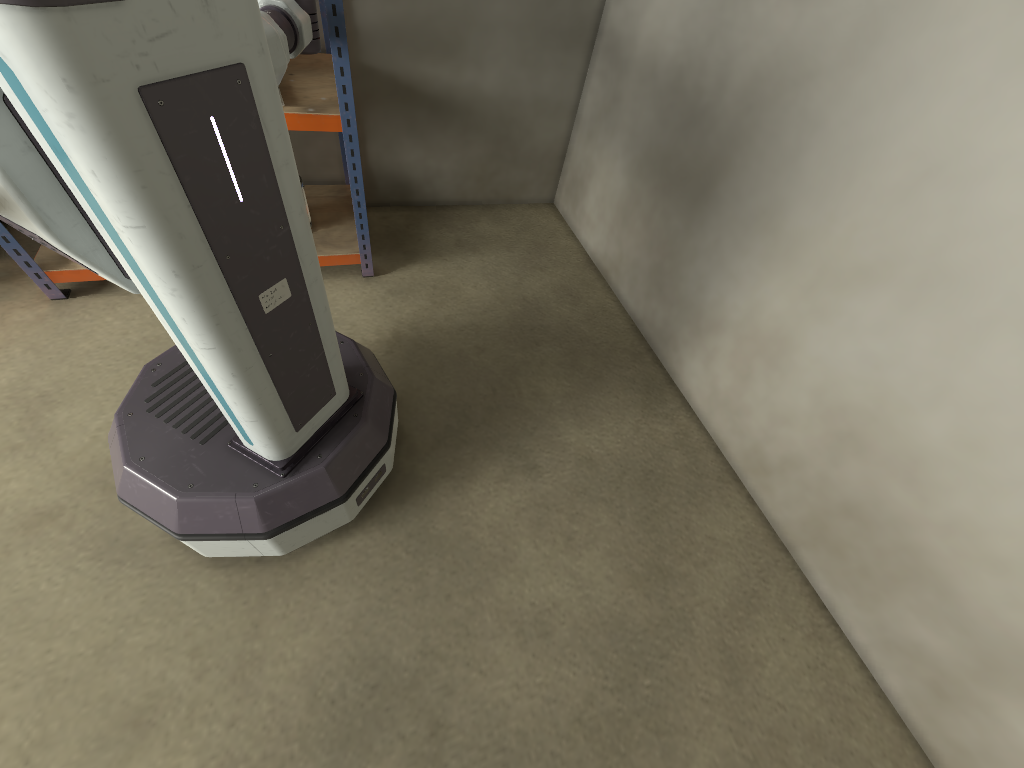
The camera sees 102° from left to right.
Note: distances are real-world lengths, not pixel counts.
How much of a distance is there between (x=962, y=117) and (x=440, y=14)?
1383 mm

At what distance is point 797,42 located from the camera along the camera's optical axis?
0.901 m

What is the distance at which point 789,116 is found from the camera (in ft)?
3.085

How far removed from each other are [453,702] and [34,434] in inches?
44.67

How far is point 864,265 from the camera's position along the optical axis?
2.788 feet

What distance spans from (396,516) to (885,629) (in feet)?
3.701

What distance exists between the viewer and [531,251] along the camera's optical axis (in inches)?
69.11

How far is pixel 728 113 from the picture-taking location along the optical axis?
1.080 metres

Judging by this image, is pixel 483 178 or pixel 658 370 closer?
pixel 658 370

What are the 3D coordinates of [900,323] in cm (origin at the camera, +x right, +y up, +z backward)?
(75.2, 11.7, -80.9)

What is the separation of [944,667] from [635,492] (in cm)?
66.6

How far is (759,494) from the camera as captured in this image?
117.8 cm

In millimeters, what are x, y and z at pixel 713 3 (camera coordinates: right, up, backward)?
(516, 975, -1070)

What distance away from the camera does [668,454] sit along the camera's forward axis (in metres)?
1.245

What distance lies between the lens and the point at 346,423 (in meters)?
0.851

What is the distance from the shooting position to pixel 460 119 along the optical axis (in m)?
1.600

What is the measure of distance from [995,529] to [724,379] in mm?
608

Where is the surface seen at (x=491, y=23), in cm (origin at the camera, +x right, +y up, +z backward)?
(-6.9, 120.5, -139.7)

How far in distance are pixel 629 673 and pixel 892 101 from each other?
4.017ft

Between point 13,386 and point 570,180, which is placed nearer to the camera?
point 13,386

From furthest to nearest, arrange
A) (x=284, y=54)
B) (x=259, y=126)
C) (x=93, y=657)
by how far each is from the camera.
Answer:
(x=93, y=657), (x=284, y=54), (x=259, y=126)

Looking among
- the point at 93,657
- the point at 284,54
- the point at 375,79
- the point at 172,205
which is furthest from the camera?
the point at 375,79

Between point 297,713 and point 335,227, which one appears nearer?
point 297,713
